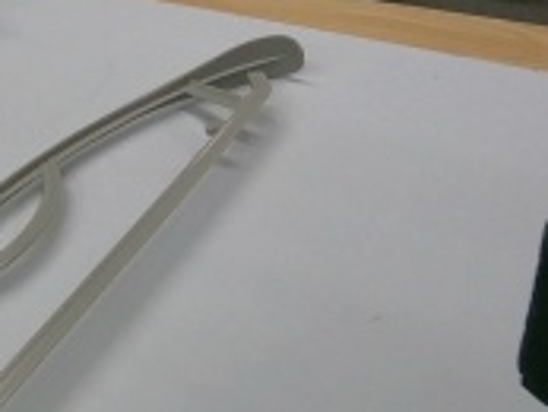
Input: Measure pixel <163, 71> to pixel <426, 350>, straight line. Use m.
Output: 0.260 meters.
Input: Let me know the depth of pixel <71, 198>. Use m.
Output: 0.358 meters.
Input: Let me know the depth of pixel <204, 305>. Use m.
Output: 0.303 meters.
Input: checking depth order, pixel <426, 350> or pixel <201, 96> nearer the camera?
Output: Pixel <426, 350>.
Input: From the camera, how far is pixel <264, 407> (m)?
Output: 0.265 meters.
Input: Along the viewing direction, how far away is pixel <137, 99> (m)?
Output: 0.406 meters.
